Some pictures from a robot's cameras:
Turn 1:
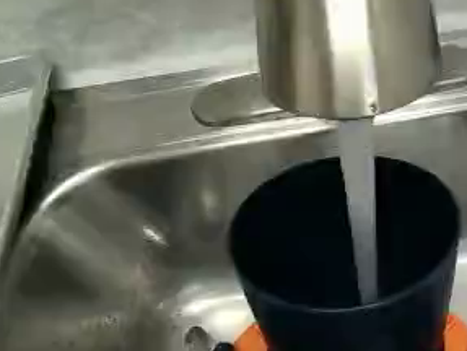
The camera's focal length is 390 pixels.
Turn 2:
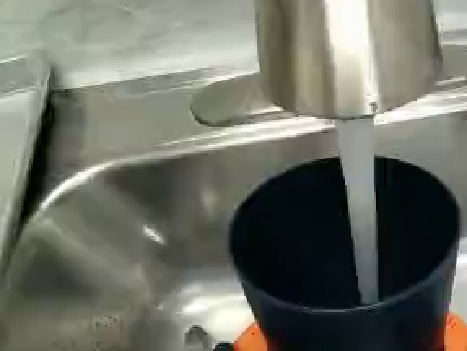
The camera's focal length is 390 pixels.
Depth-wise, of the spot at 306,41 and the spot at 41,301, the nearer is the spot at 306,41.
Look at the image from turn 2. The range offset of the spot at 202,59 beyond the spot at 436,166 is 85mm.
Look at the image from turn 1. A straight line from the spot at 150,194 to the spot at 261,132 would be 119mm long.
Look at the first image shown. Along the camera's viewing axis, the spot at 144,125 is 404mm out.
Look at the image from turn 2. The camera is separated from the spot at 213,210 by 405mm.
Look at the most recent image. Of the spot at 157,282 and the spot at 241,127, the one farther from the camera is the spot at 157,282.
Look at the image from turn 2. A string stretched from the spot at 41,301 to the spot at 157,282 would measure 137mm.
